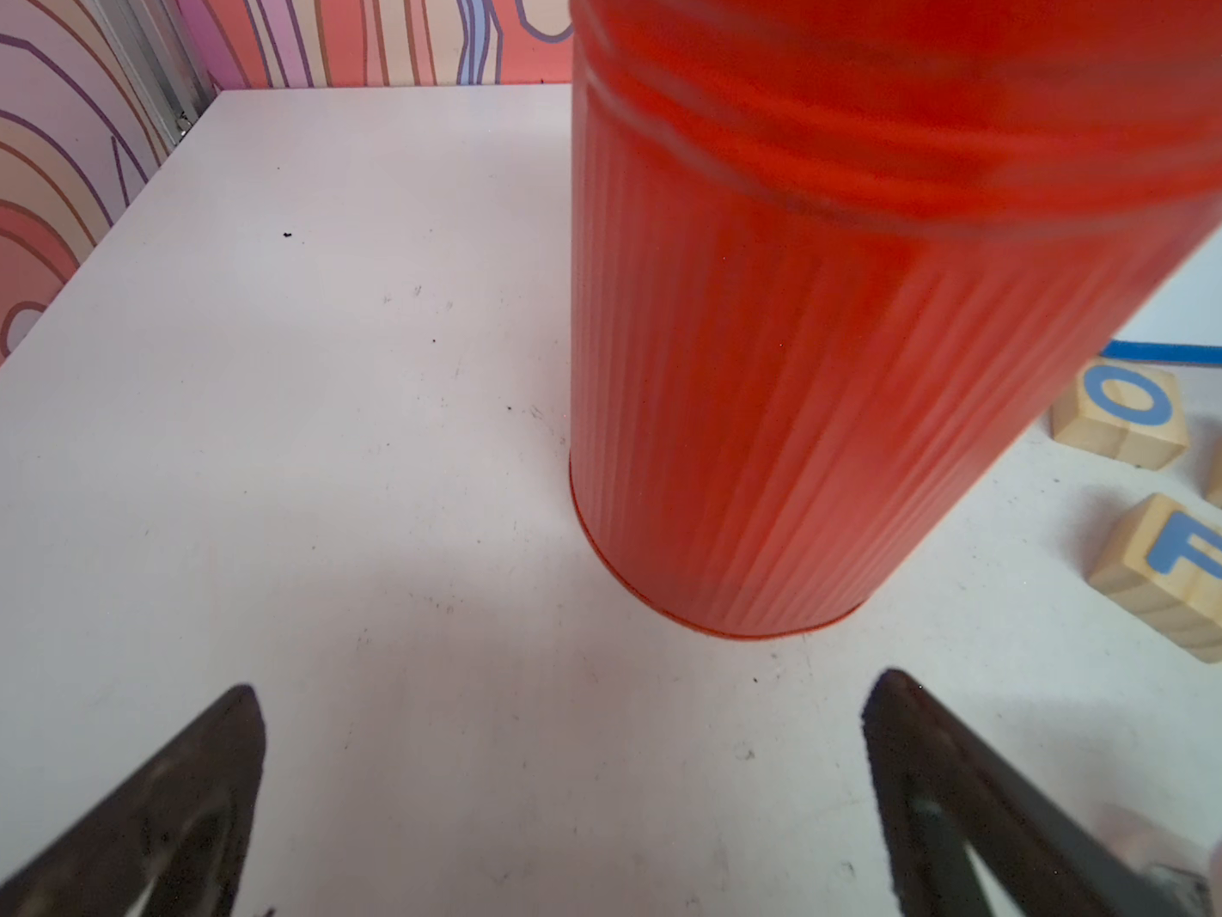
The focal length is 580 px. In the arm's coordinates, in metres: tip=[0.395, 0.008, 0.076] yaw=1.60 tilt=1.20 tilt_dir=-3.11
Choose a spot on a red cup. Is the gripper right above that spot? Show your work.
Red cup: pixel (875, 289)
Spot straight below the gripper: (547, 796)
Gap right in the image ≈ 0.042 m
Gap up in the image ≈ 0.029 m
Image right, in the arm's axes = (cos(yaw), sin(yaw)) = (cos(1.60), sin(1.60)) = (-0.029, 1.000)
Image up, in the arm's axes = (-sin(yaw), cos(yaw)) = (-1.000, -0.029)
Move = gap right × image right + gap up × image up = 0.042 × (-0.029, 1.000) + 0.029 × (-1.000, -0.029) = (-0.030, 0.041) m
New position = tip + move = (0.395, 0.008) + (-0.030, 0.041) = (0.365, 0.049) m
Distance to move = √((-0.030)² + 0.041²) = 0.051 m
Lined up (within 0.02 m)? 0.051 ≥ 0.02, so no
